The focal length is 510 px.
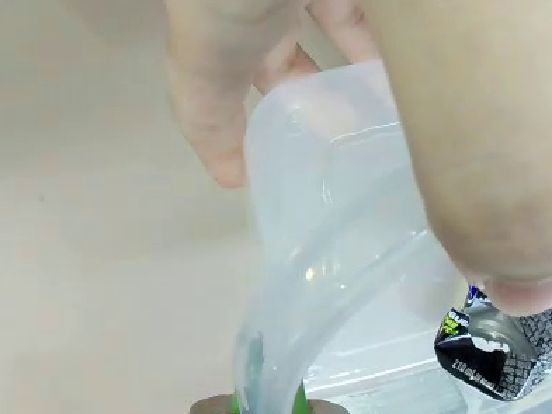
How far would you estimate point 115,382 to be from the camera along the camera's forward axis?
0.44 m

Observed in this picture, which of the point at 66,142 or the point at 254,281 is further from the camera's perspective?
the point at 254,281

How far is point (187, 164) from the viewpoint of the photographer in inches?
13.34

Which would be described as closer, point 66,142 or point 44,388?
point 66,142

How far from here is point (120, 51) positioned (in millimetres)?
283

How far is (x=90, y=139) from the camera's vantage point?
30.7 centimetres

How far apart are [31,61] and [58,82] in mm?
21

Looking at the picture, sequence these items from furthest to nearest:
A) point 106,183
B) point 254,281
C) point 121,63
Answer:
point 254,281 > point 106,183 > point 121,63

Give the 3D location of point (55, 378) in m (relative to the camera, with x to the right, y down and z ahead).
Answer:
(-0.200, 0.154, 0.415)

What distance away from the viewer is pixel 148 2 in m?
0.27

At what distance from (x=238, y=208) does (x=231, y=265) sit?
0.180 feet

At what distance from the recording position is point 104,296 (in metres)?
0.38

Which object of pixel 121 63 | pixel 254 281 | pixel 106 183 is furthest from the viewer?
pixel 254 281

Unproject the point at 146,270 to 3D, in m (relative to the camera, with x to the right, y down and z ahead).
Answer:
(-0.098, 0.048, 0.378)

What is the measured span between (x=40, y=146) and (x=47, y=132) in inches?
0.44

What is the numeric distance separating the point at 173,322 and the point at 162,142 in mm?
167

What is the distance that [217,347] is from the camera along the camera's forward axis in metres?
0.45

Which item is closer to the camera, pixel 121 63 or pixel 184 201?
pixel 121 63

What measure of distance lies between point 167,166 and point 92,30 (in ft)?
0.34

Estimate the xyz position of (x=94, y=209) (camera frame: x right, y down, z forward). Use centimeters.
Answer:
(-12.4, 0.1, 33.5)

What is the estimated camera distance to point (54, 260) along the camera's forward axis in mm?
347

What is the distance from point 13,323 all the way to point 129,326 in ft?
0.32

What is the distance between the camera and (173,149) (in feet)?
1.08
